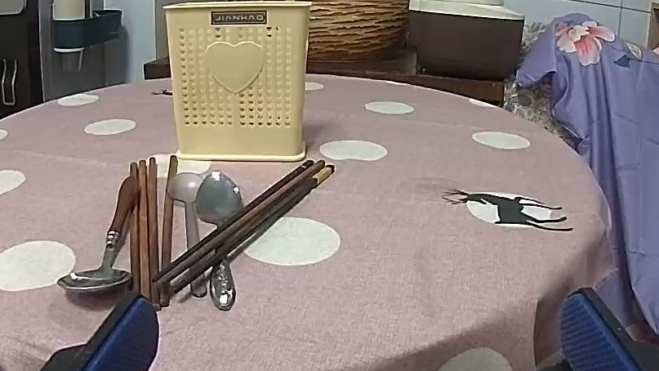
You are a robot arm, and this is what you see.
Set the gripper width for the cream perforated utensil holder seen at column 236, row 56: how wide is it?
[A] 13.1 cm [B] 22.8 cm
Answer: A
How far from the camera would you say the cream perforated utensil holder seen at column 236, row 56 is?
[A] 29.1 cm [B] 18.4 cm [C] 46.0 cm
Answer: C
